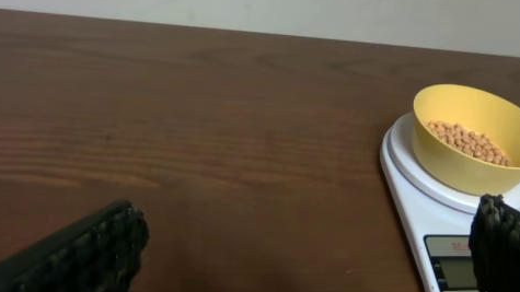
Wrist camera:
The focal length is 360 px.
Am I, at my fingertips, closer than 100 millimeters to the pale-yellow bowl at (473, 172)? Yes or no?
no

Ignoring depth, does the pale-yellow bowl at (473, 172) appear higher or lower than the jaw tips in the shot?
higher

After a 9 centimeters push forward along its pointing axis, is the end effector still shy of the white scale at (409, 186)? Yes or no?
yes

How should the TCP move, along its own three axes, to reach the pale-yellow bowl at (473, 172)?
right 124 millimeters / down 100 millimeters / forward 149 millimeters

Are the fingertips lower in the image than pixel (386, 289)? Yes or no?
no

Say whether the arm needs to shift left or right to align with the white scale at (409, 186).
right

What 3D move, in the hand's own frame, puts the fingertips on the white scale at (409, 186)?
right 86 millimeters / down 136 millimeters / forward 176 millimeters

